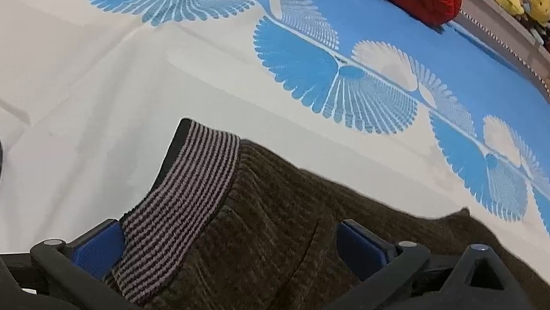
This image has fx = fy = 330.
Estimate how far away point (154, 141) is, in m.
0.28
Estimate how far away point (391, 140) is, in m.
0.39
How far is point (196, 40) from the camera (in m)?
0.40
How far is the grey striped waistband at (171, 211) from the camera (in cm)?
18.0
